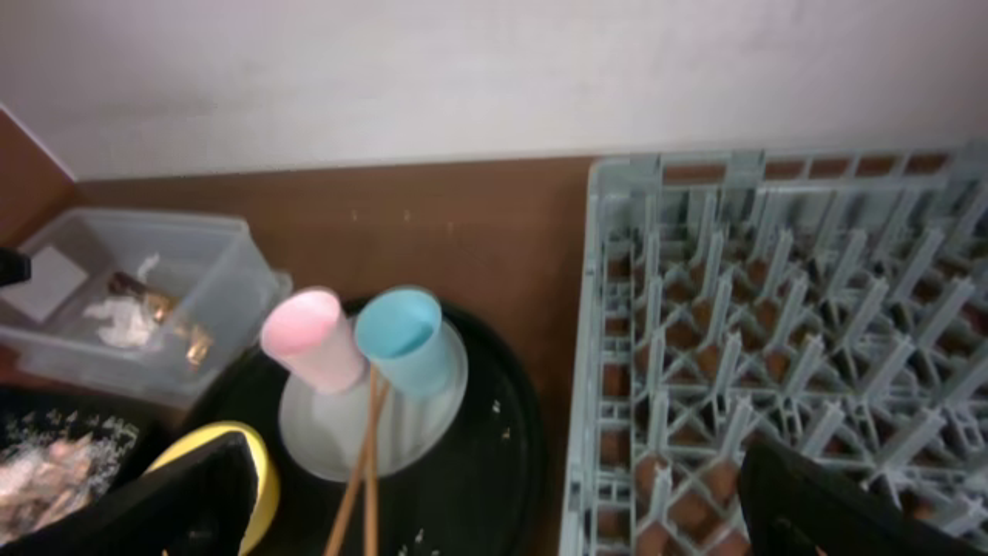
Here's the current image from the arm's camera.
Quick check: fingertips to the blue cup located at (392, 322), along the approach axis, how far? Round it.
approx. 34 centimeters
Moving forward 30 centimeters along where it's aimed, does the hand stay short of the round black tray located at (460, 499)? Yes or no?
no
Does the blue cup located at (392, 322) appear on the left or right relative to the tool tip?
left
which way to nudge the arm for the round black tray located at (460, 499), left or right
left
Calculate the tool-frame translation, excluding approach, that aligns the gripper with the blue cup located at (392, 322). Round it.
left 9 centimeters / down 16 centimeters
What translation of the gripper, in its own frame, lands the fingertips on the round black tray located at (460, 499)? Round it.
left 3 centimeters / down 27 centimeters / forward 23 centimeters
